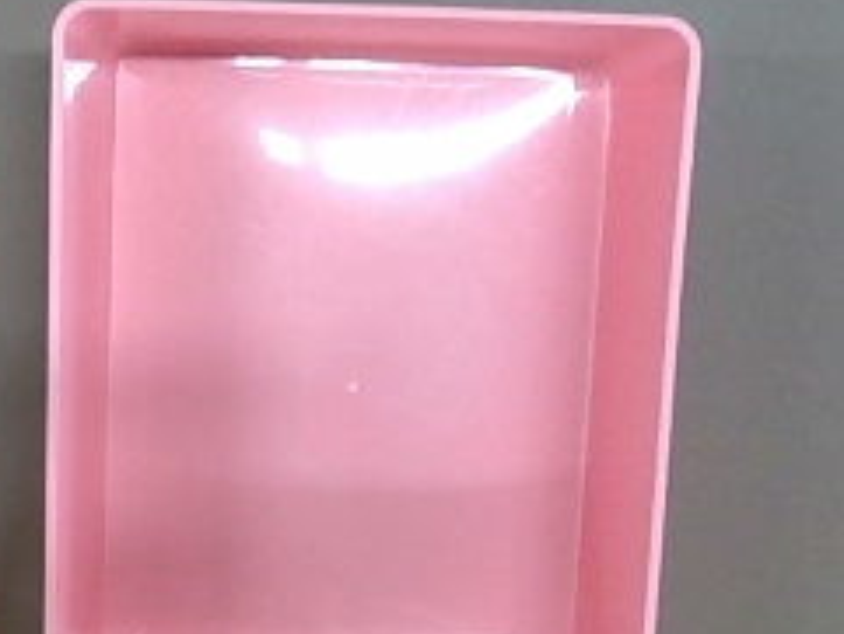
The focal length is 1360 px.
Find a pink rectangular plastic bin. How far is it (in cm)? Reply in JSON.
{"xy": [365, 243], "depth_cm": 60.5}
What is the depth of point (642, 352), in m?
0.536
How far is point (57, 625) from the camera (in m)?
0.550
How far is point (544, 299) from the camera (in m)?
0.603
